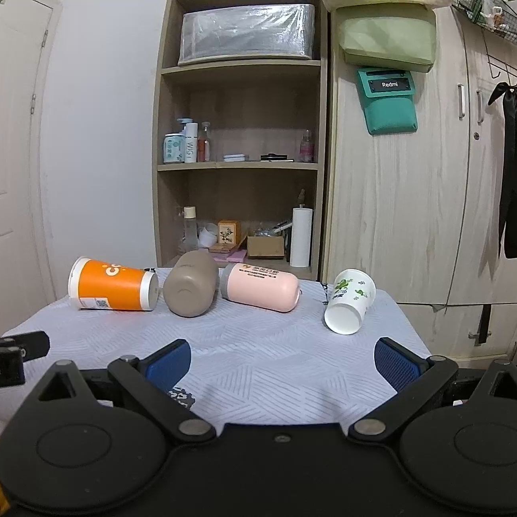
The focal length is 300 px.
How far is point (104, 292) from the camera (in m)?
0.394
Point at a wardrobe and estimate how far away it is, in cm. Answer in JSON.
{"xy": [411, 212], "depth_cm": 72.7}
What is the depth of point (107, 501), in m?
0.031
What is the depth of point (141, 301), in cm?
41.0
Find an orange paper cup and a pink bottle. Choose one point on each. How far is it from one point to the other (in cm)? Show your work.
Orange paper cup: pixel (97, 284), depth ≈ 39.0 cm
Pink bottle: pixel (247, 284), depth ≈ 44.8 cm
Offset across the image ≈ 23.1 cm
Depth offset = 44.8 − 39.0 = 5.8 cm
Straight-line distance = √(offset across the image² + depth offset²) = √(23.1² + 5.8²) = 23.8 cm
